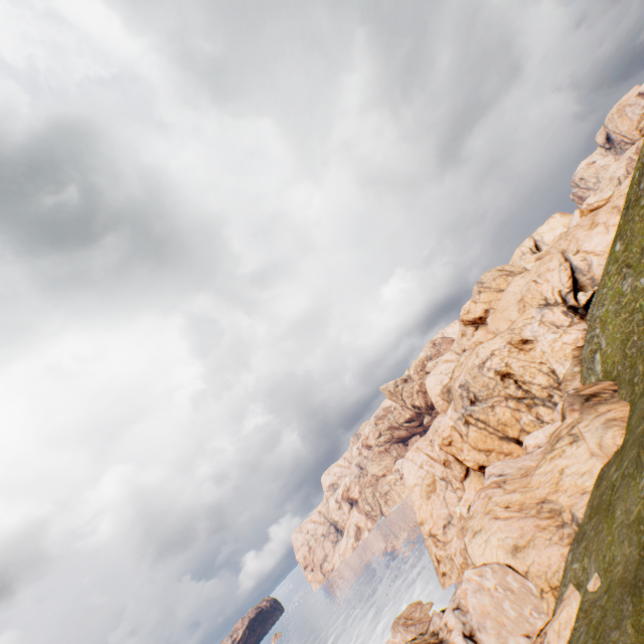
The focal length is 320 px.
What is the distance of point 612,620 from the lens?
1242 cm

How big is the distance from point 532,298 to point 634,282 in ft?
62.9

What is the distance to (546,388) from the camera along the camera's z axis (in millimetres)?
44281

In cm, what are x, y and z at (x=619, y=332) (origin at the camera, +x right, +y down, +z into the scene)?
(2848, 101, 3084)

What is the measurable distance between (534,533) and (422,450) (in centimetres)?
5114

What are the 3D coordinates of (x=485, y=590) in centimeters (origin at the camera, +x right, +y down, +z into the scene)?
(1052, 1725, 2072)

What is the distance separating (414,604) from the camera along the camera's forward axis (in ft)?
205

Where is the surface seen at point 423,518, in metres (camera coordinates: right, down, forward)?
(22.22, 43.22, 70.75)

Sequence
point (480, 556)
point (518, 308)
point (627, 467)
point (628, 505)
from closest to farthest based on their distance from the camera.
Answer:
point (628, 505) < point (627, 467) < point (480, 556) < point (518, 308)

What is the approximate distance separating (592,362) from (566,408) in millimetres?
7434

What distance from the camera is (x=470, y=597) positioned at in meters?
20.6

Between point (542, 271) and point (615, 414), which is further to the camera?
point (542, 271)

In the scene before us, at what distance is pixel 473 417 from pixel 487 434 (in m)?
2.95

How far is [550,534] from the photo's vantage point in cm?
2242

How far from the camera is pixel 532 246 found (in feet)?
246

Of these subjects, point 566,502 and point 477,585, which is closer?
point 477,585

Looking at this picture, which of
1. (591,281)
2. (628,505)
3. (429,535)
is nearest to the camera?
(628,505)

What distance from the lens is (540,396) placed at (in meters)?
44.3

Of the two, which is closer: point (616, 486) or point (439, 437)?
point (616, 486)

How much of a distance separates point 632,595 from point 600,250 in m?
45.8

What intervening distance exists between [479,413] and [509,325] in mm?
16850

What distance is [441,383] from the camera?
3068 inches

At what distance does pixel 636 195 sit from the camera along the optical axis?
33.8 meters
